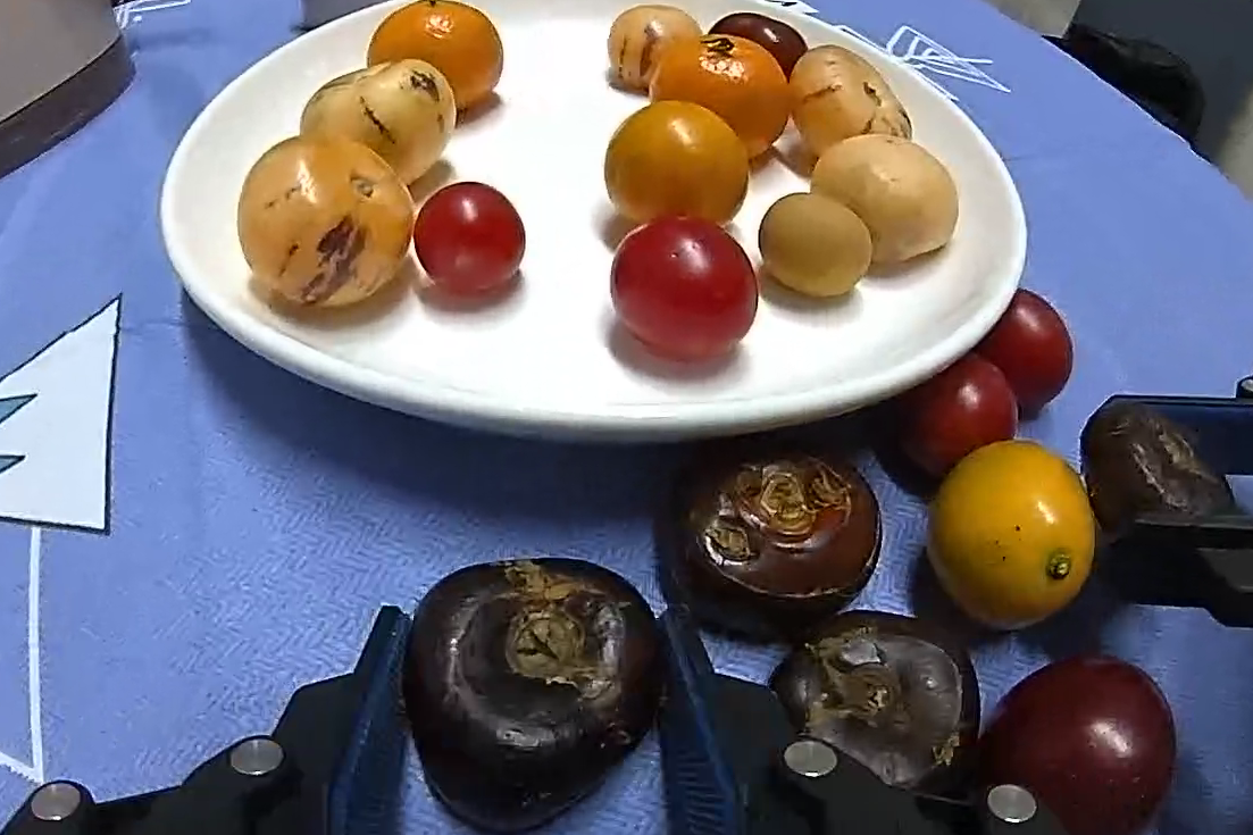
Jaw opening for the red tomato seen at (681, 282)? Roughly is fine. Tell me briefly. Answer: Around 3 cm, I'd say.
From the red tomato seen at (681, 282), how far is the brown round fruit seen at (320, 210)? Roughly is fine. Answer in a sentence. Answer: I'd say 8 cm.
